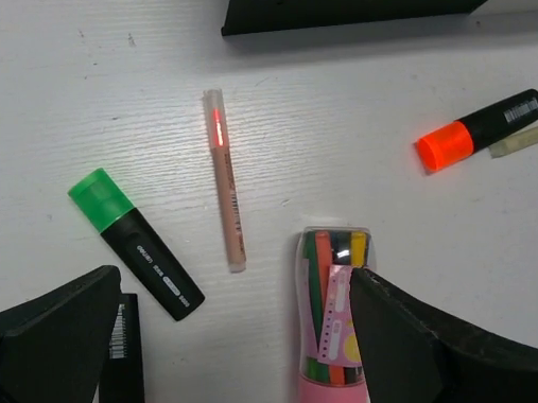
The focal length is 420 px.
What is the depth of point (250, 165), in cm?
28.0
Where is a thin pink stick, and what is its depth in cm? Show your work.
Position in the image: (225, 181)
Edge pixels: (211, 90), (237, 272)
Span in the image = sqrt((237 - 211)**2 + (272 - 90)**2) = 184 px
Physical span ~ 12.0 cm
Depth = focal length * physical span / span in the image = 420 * 12.0 / 184 = 27.4 cm
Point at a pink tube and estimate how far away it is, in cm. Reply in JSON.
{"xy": [334, 333], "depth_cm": 24.6}
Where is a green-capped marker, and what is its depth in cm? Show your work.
Position in the image: (134, 244)
Edge pixels: (82, 179), (194, 310)
Span in the image = sqrt((194 - 82)**2 + (310 - 179)**2) = 172 px
Physical span ~ 10.5 cm
Depth = focal length * physical span / span in the image = 420 * 10.5 / 172 = 25.6 cm
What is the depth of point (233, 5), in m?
0.243
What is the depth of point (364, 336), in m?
0.130
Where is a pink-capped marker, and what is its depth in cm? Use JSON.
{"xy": [121, 386], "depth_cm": 24.8}
